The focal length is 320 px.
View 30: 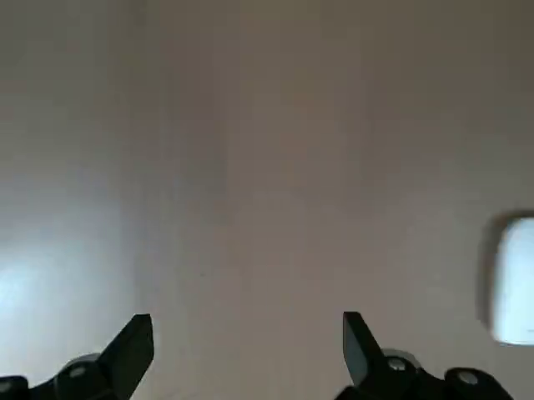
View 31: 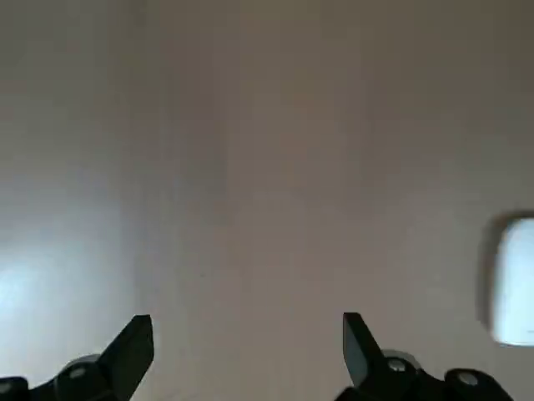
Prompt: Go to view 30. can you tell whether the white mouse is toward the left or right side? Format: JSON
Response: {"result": "right"}

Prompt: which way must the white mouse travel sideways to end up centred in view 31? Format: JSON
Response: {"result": "left"}

